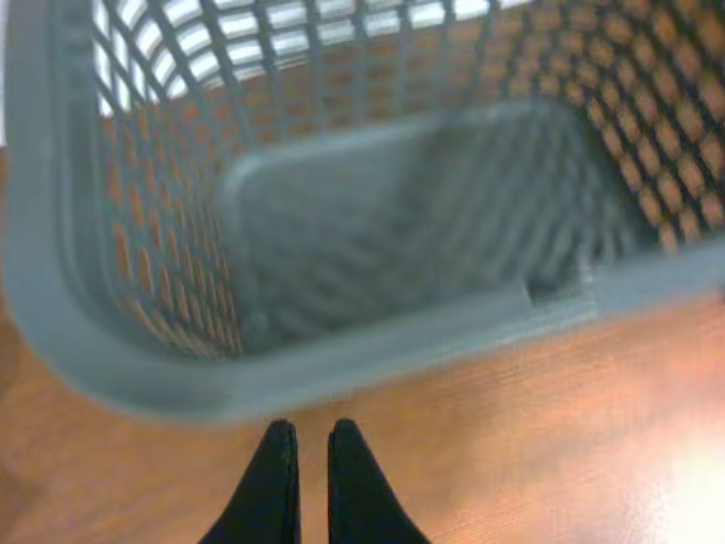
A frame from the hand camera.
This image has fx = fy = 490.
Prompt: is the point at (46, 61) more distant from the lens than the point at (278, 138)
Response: No.

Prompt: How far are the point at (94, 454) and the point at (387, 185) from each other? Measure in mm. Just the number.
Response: 338

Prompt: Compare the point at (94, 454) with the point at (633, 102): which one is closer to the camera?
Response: point at (94, 454)

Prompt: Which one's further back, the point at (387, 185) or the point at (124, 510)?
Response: point at (387, 185)

